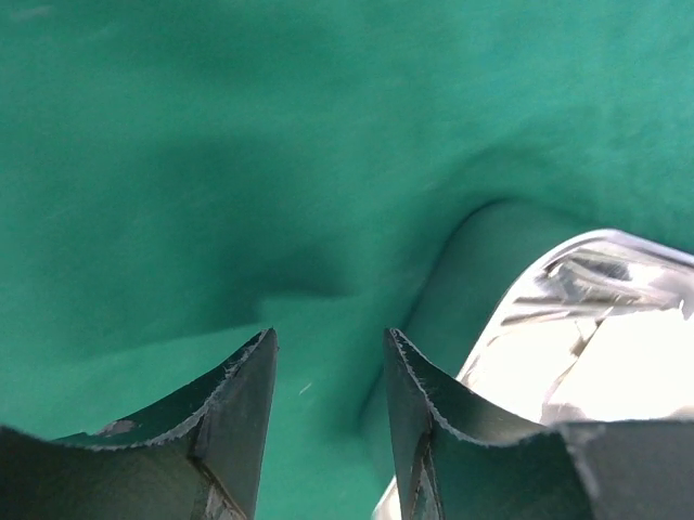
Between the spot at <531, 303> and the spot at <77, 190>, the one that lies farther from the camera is the spot at <531, 303>.
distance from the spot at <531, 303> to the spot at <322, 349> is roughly 0.102 meters
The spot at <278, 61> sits 0.116 meters from the camera.
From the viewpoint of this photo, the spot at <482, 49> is 0.133 meters away.
